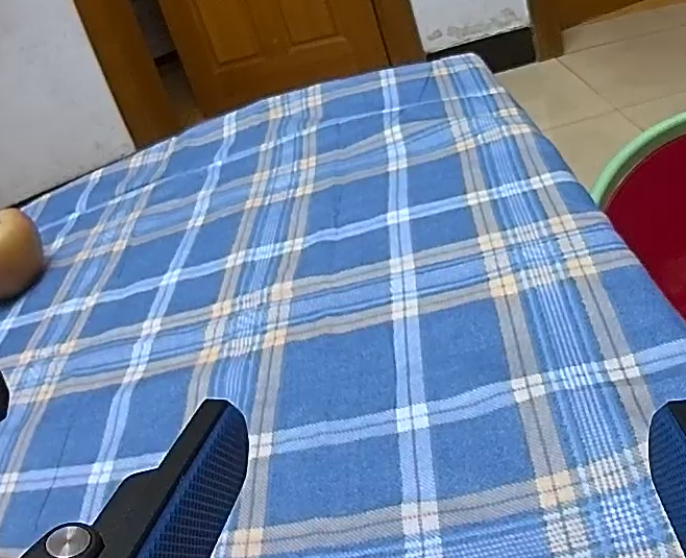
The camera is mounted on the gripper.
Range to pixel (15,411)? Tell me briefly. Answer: Estimated at 343 mm.
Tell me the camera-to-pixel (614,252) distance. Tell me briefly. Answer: I'd say 284 mm.
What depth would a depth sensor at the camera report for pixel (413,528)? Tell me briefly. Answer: Roughly 211 mm.
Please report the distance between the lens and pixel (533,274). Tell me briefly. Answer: Roughly 293 mm.
